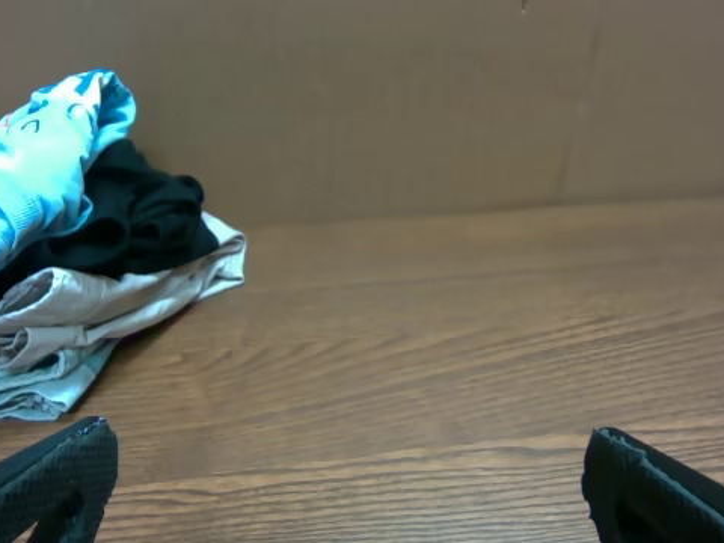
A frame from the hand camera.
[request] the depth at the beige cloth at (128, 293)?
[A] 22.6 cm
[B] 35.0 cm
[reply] B
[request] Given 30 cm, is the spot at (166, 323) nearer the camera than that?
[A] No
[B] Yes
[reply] A
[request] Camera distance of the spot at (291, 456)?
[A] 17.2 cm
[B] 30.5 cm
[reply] B
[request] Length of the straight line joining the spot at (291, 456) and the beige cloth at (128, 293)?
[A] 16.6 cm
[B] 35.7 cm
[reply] A
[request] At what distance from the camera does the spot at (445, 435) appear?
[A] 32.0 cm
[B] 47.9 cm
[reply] A
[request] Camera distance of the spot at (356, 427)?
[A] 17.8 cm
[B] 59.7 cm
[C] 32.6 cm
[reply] C
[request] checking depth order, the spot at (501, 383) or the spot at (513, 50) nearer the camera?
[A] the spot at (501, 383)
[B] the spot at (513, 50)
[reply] A
